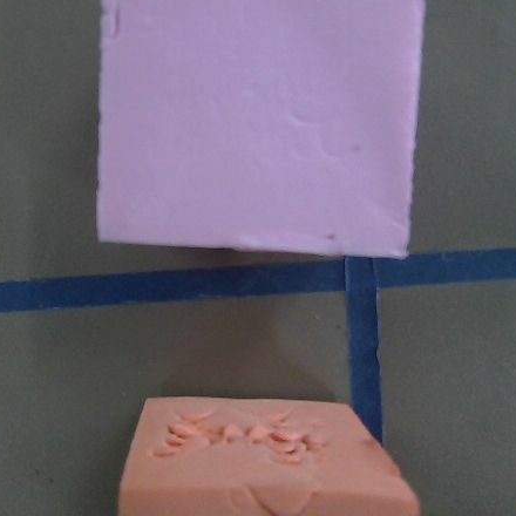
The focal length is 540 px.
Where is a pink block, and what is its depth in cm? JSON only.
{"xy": [260, 101], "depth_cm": 10.5}
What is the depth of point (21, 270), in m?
0.167
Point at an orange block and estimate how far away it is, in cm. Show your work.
Location: (265, 469)
Opposite edges: (128, 456), (388, 456)
Size in the image = 388 − 128 = 260 px
Real size ≈ 6.1 cm
Distance = focal length × real size ÷ size in the image = 540 × 6.1 ÷ 260 = 12.7 cm
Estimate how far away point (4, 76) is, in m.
0.162
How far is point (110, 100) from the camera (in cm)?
10.5
